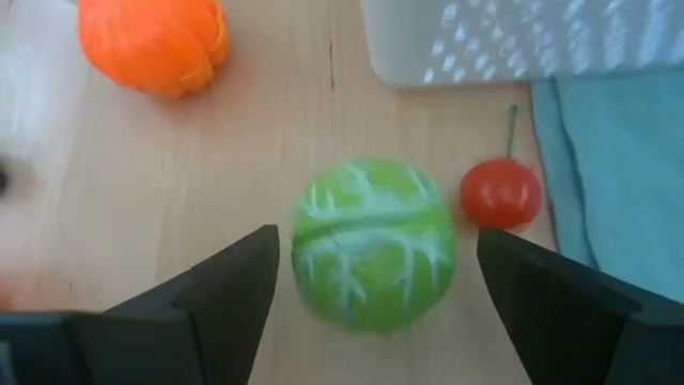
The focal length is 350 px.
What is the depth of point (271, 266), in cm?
10.8
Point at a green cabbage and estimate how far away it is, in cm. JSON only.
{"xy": [373, 245], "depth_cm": 8.8}
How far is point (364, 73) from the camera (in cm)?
14.8
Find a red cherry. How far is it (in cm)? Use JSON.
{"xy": [500, 193], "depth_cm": 11.2}
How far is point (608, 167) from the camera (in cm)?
12.5
